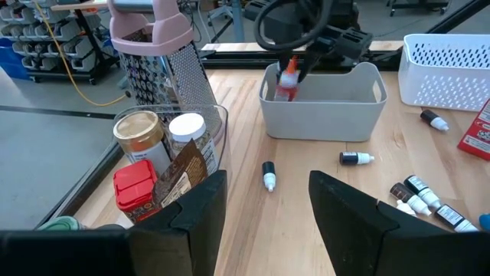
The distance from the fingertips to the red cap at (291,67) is 291 millimetres.
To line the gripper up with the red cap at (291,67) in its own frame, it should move 54 millimetres to the right and 31 millimetres up.
